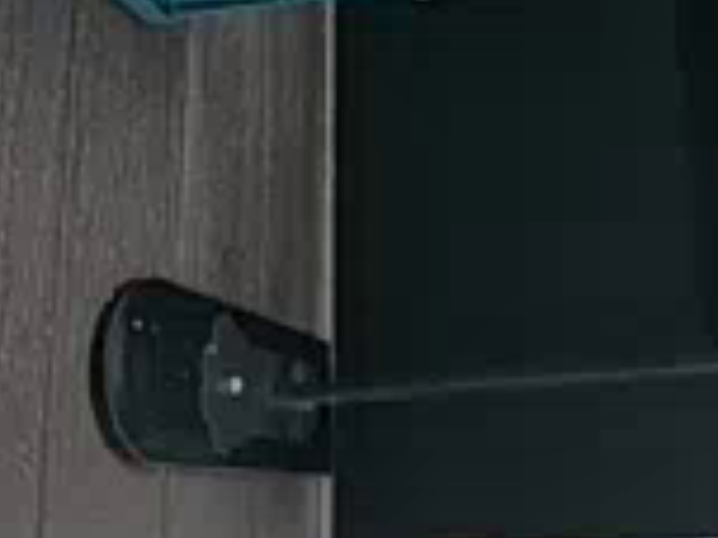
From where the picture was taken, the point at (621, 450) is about 55 cm away.
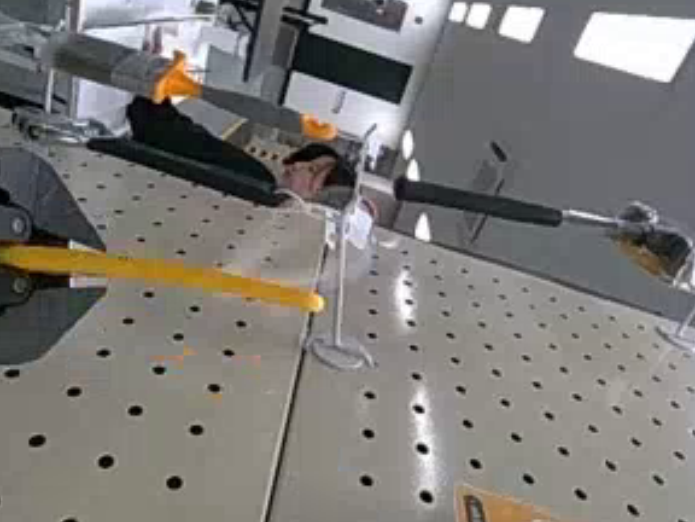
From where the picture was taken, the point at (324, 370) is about 30 cm away.
